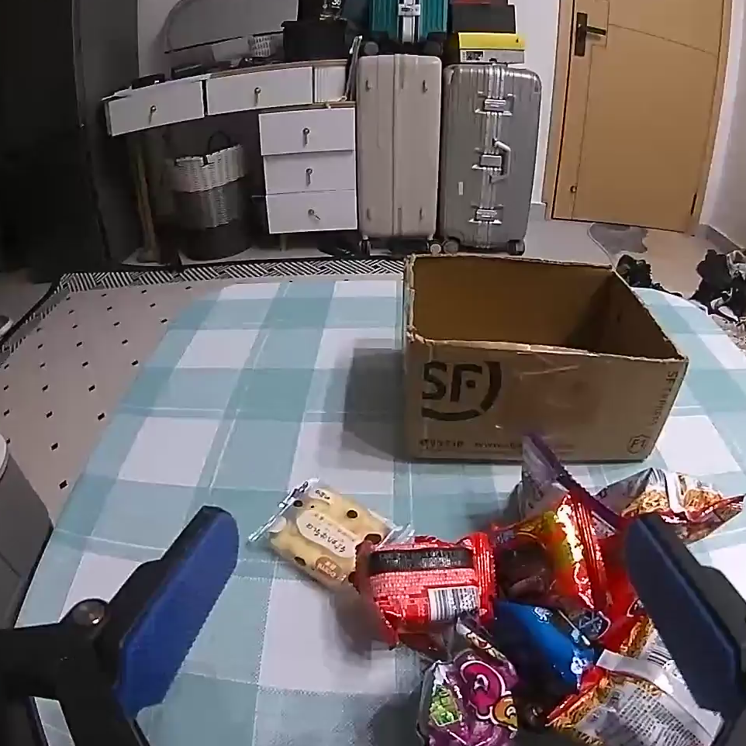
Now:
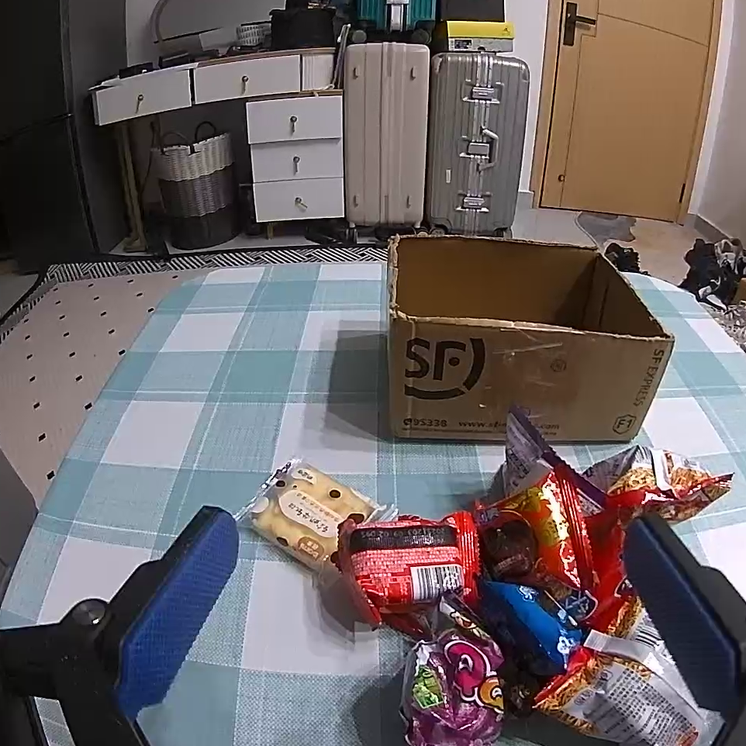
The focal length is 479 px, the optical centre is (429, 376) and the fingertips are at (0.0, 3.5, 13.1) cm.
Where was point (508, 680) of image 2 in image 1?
[522, 698]
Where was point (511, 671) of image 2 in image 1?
[526, 690]
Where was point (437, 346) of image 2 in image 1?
[454, 368]
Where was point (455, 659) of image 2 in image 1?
[470, 679]
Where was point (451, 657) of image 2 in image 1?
[467, 676]
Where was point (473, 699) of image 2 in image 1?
[488, 717]
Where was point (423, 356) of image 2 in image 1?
[440, 378]
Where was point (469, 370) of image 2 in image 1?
[485, 392]
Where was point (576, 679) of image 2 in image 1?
[588, 698]
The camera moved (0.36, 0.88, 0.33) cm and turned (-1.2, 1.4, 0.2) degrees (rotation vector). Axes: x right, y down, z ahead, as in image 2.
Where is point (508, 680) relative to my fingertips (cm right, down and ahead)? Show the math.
Same point in image 1: (522, 698)
Lens distortion: too large to triangulate
Depth by eye ≈ 22.8 cm
Right of the camera ≈ 4.5 cm
Down from the camera ≈ 17.2 cm
Offset = (right, down, depth) − fingertips = (4.5, 17.2, 22.8) − (0.0, 3.5, 13.1) = (4.5, 13.7, 9.7) cm
If I closed now, would that point be between the fingertips? no
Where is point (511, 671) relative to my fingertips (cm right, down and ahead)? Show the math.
Same point in image 1: (526, 690)
Lens distortion: too large to triangulate
Depth by eye ≈ 23.0 cm
Right of the camera ≈ 4.6 cm
Down from the camera ≈ 16.7 cm
Offset = (right, down, depth) − fingertips = (4.6, 16.7, 23.0) − (0.0, 3.5, 13.1) = (4.6, 13.2, 9.9) cm
If I closed now, would that point be between the fingertips? no
